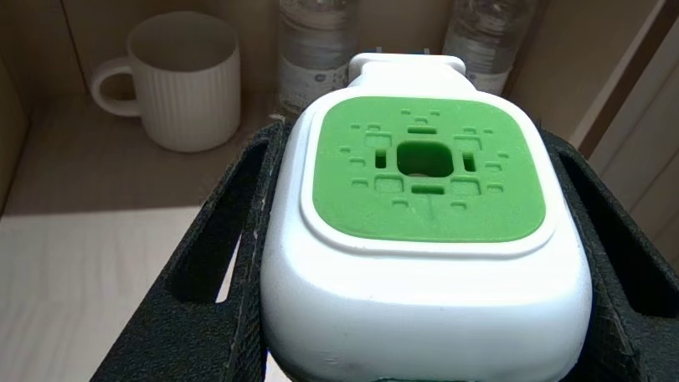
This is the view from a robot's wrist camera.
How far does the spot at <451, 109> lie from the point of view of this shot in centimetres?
9.5 cm
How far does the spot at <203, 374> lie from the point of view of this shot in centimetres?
7.0 cm
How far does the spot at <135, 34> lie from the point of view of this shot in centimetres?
45.6 cm
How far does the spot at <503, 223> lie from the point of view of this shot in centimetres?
7.9 cm
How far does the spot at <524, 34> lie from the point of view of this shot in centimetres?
48.7 cm
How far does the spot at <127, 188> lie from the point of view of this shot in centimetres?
47.0 cm
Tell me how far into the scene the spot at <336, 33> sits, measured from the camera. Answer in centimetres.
45.8 cm
